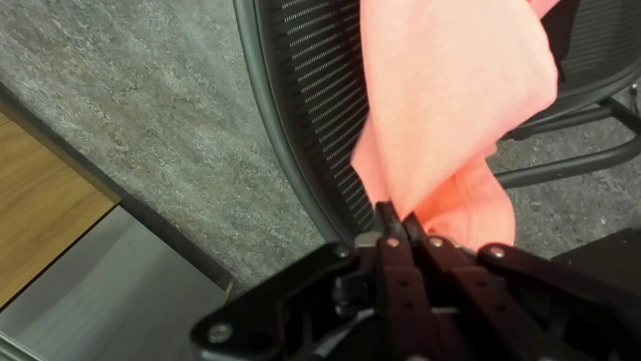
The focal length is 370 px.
How much distance lies between the point at (173, 17) and the point at (126, 93), point to point?
Options: 2.9 m | 0.4 m | 0.7 m | 1.5 m
Answer:
0.4 m
How far from the camera would you say the point at (622, 39) is?
Options: 1.1 m | 1.7 m | 0.7 m | 0.5 m
Answer:
0.7 m
Compute the depth of the point at (114, 134) in camera coordinates.
Options: 5.2 m | 0.8 m | 2.8 m | 1.5 m
Answer:
1.5 m
